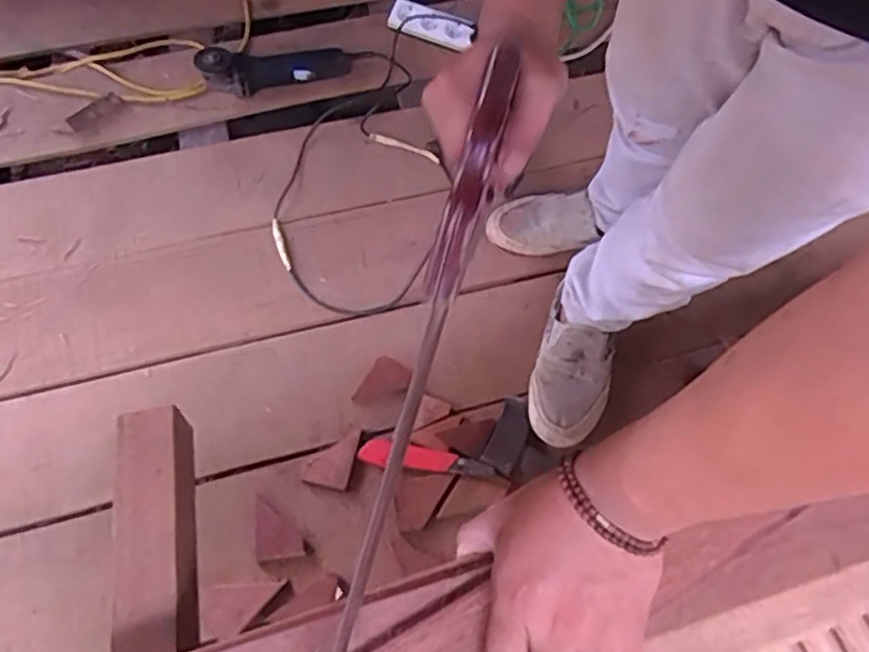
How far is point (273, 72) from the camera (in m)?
1.25
